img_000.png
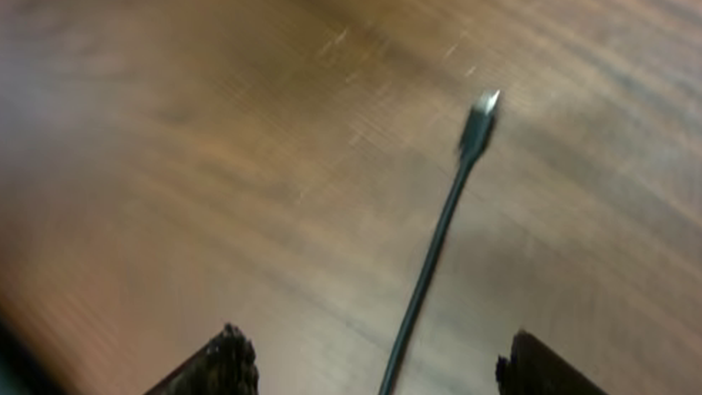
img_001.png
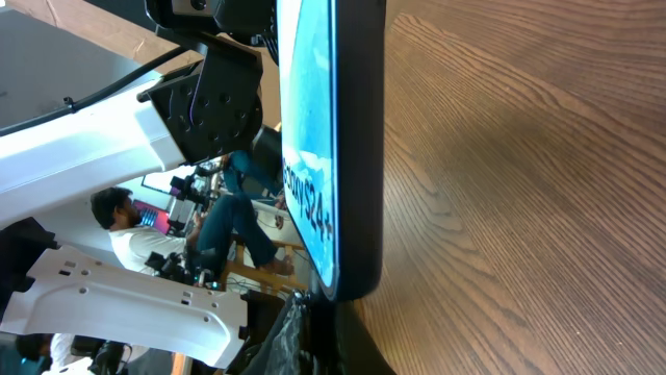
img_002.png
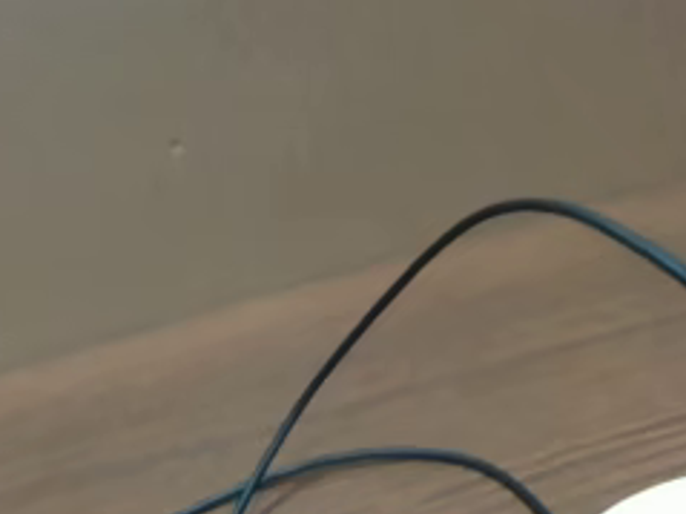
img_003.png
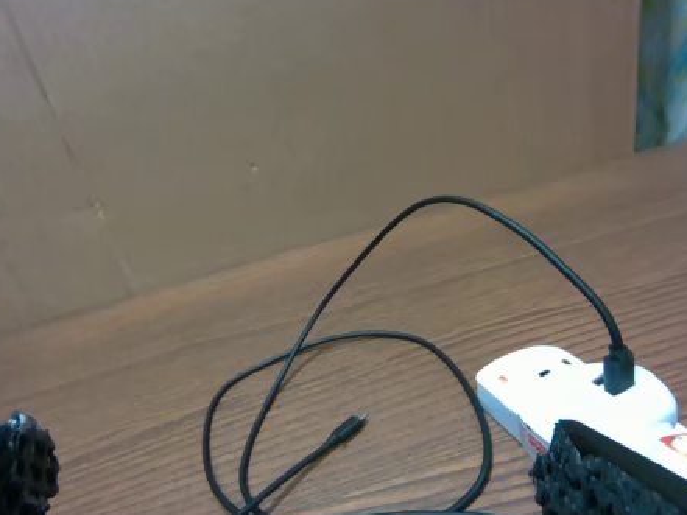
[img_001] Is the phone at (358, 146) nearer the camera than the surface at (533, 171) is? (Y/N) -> Y.
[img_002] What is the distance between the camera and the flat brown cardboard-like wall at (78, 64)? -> 56.9 centimeters.
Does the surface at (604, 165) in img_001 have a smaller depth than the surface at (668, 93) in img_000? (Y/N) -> N.
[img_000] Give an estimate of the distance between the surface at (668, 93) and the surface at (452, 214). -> 9.7 centimeters.
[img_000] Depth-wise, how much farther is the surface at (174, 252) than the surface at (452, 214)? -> 7.0 centimeters.
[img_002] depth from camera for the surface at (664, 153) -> 65.8 centimeters.
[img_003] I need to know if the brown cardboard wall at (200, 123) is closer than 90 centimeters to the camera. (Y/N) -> Y.
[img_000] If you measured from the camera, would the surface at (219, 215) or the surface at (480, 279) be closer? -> The surface at (480, 279).
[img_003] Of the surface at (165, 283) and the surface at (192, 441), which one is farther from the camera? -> The surface at (165, 283).
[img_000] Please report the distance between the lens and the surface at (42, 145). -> 31.6 centimeters.
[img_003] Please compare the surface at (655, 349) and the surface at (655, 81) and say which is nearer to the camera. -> The surface at (655, 349).
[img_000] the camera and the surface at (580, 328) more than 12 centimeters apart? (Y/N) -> Y.
